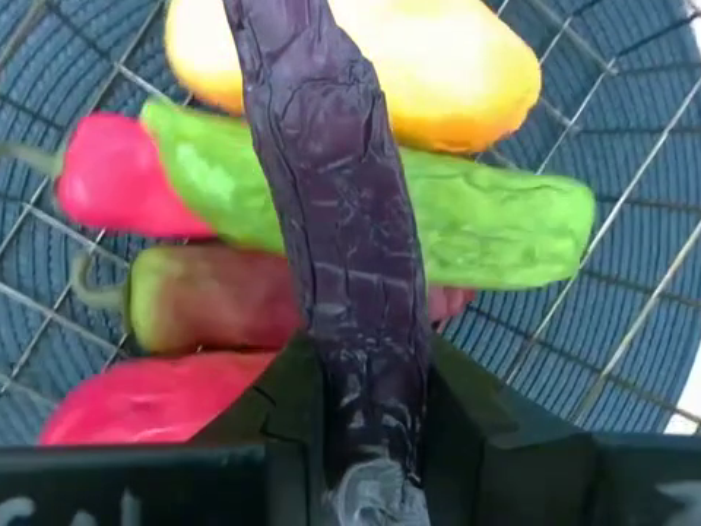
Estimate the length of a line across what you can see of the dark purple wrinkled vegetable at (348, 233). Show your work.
Physical span ~ 2.3 cm
Endpoints: (287, 248), (414, 219)
Span in the image = sqrt((414 - 287)**2 + (248 - 219)**2) = 130 px
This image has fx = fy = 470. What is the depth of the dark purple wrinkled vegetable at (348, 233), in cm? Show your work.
Distance from the camera = focal length * physical span / span in the image = 470 * 2.3 / 130 = 8.3 cm
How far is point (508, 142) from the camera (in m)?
0.197
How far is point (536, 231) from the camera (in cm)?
14.5
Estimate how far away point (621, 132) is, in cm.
20.6
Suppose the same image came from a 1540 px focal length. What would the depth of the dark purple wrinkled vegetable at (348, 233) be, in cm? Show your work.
Distance from the camera = focal length * physical span / span in the image = 1540 * 2.3 / 130 = 27.2 cm
